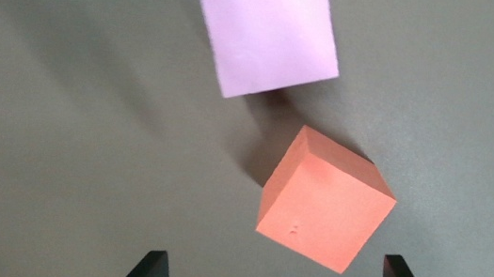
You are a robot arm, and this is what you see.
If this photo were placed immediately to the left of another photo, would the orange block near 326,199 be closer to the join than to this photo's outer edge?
yes

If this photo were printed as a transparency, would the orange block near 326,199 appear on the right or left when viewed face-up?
right

